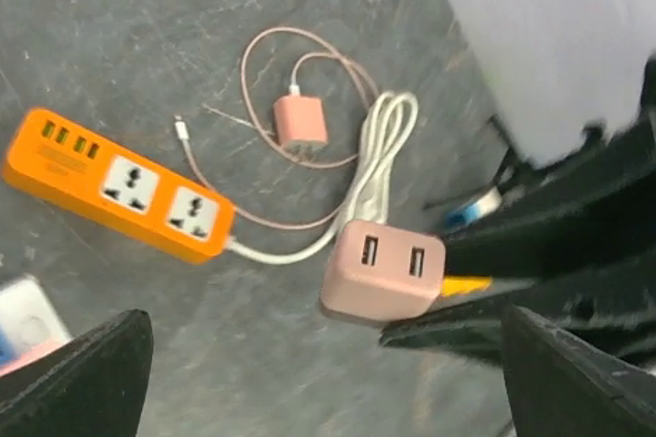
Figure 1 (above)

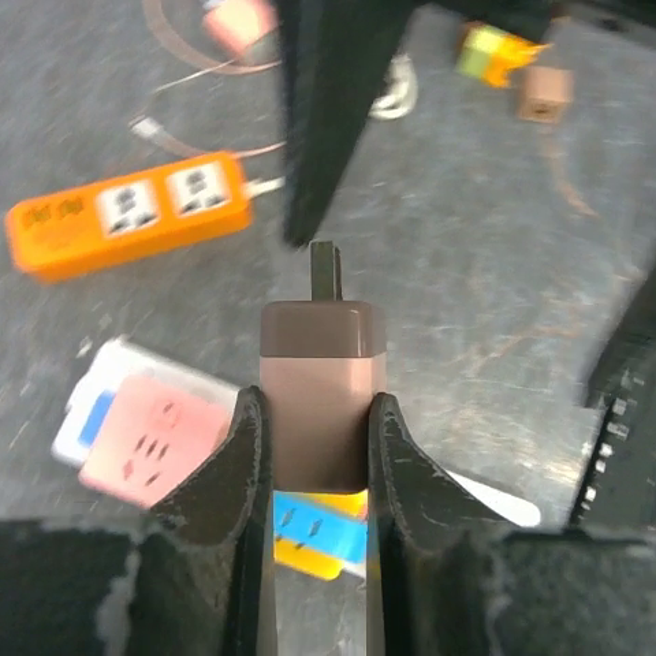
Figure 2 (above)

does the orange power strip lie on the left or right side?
left
